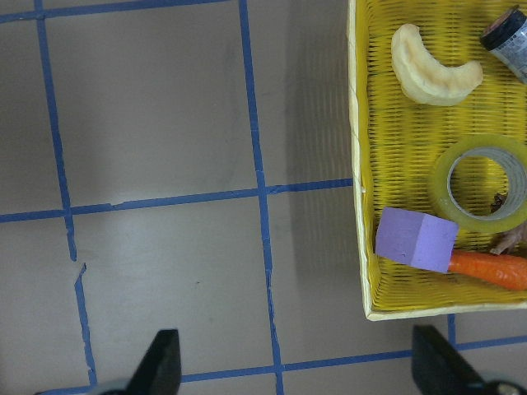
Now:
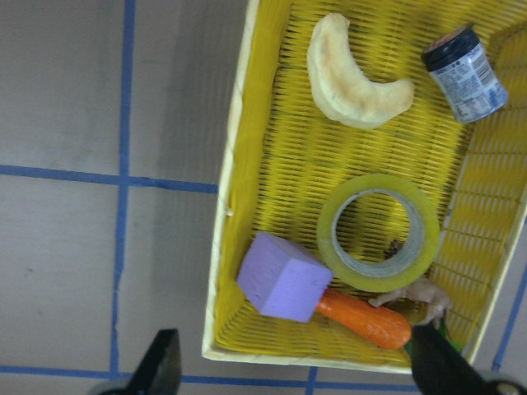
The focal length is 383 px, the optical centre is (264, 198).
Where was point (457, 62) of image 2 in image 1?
[514, 36]
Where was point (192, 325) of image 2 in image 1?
[336, 308]
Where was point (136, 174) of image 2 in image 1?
[270, 184]
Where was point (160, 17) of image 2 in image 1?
[272, 59]
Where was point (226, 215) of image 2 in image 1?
[362, 192]
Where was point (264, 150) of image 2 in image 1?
[370, 142]
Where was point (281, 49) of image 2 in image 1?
[367, 61]
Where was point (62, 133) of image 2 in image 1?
[211, 163]
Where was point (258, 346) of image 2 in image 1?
[408, 304]
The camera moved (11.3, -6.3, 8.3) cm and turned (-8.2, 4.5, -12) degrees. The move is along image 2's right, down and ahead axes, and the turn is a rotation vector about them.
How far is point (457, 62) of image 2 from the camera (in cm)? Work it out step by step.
Same point in image 1: (514, 36)
Lens distortion: small
Corrected for the turn = (514, 36) rotated by (8.2, -4.5, 12) degrees = (521, 33)
Shift in x = 521 - 457 = 64 px
Pixels from centre = 521 - 264 = 257 px
Depth = (focal length · move right - pixels from centre · move ahead) / shift = (383 · 11.3 - 257 · 8.3) / 64 = (4327.9 - 2133.1) / 64 = 2194.8 / 64 = 34.3 cm
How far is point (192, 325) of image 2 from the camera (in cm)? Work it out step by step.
Same point in image 1: (336, 308)
Lens distortion: small
Corrected for the turn = (336, 308) rotated by (8.2, -4.5, 12) degrees = (286, 259)
Shift in x = 286 - 192 = 94 px
Pixels from centre = 286 - 264 = 22 px
Depth = (focal length · move right - pixels from centre · move ahead) / shift = (383 · 11.3 - 22 · 8.3) / 94 = (4327.9 - 182.6) / 94 = 4145.3 / 94 = 44.1 cm
